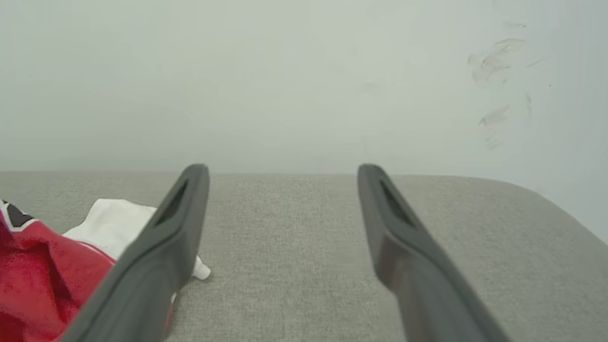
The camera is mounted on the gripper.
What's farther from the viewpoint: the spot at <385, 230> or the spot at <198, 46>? spot at <198, 46>
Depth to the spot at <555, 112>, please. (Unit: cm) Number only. 62.7
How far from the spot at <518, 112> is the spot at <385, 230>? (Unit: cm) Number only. 64.3
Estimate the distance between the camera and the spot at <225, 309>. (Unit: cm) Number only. 26.4
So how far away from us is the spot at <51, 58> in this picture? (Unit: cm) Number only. 54.5
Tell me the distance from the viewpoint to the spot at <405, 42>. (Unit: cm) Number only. 56.6
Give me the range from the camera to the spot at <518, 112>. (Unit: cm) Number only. 62.5
